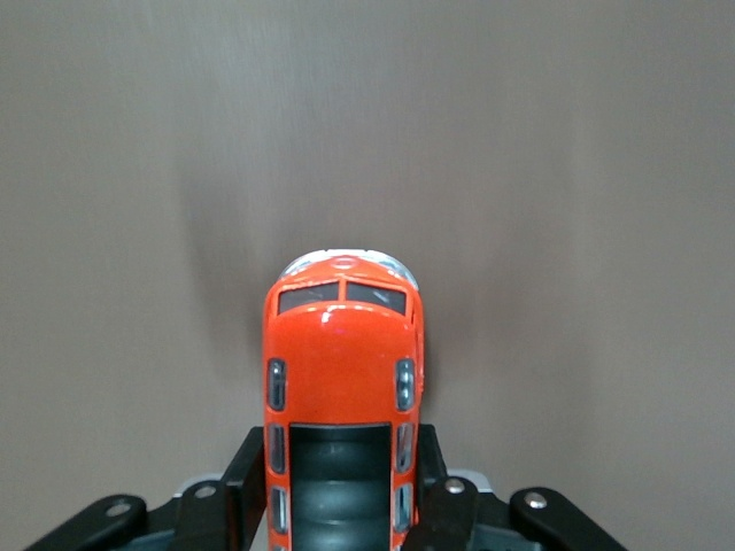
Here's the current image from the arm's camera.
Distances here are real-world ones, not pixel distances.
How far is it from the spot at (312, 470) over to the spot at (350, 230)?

It comes to 82 millimeters.

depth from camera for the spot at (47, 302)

160 millimeters.

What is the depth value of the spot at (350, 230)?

Roughly 162 millimeters from the viewpoint.

